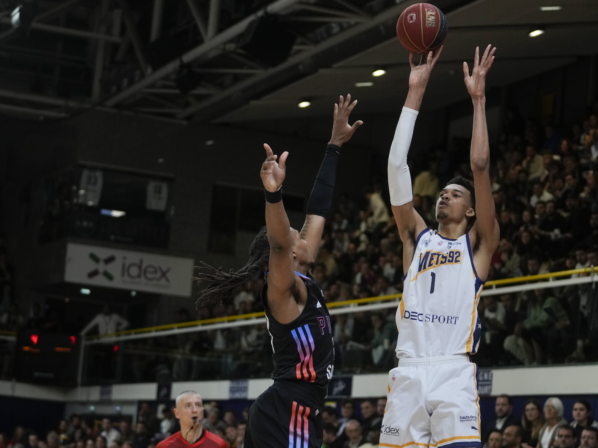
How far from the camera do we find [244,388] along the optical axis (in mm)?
14271

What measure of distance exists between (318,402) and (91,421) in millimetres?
15487

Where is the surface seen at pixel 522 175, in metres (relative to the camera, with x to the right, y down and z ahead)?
(3.36, -0.74, 14.25)

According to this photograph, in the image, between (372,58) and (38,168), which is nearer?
(372,58)

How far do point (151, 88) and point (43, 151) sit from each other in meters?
4.51

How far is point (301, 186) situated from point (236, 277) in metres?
17.6

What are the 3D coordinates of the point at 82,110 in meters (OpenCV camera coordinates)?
(-4.72, -2.48, 20.67)

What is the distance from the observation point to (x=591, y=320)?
9.40 meters

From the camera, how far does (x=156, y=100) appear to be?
2038cm

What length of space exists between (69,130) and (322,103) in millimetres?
6284

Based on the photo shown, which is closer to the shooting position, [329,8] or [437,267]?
[437,267]

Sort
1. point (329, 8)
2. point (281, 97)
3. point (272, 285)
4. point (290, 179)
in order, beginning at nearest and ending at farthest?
point (272, 285) < point (329, 8) < point (281, 97) < point (290, 179)

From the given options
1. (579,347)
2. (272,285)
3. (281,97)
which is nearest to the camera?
(272,285)

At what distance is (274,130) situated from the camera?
2278 centimetres

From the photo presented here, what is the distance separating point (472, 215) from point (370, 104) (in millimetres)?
14819

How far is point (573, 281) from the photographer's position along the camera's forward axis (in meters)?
9.66

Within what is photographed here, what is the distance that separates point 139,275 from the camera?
21238mm

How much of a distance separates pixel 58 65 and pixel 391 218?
31.5 ft

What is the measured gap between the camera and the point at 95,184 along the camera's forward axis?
2113 centimetres

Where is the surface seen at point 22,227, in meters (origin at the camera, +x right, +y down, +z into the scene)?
(-6.86, 0.08, 23.48)

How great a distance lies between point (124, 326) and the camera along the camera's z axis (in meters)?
20.7

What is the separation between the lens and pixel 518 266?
12.0 meters

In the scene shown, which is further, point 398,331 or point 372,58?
point 372,58
